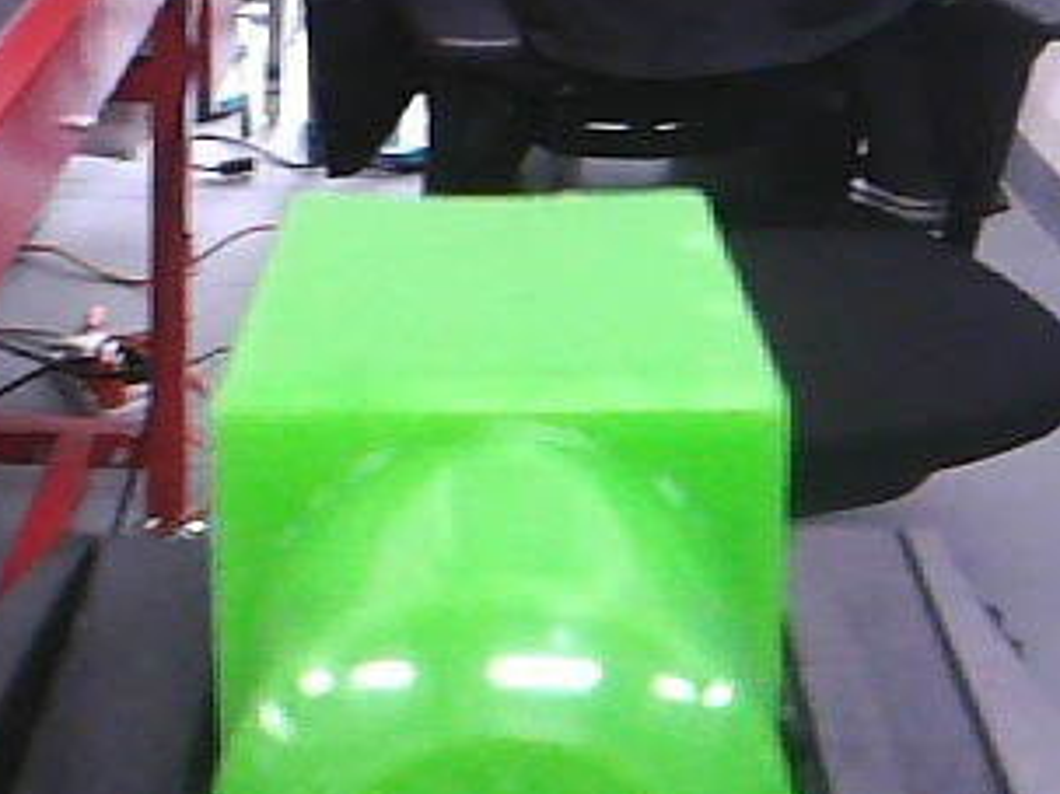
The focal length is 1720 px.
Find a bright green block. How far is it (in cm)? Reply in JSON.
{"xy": [502, 407], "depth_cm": 9.0}
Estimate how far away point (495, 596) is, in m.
0.081
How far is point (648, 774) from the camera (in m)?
0.078
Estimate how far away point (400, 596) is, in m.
0.082
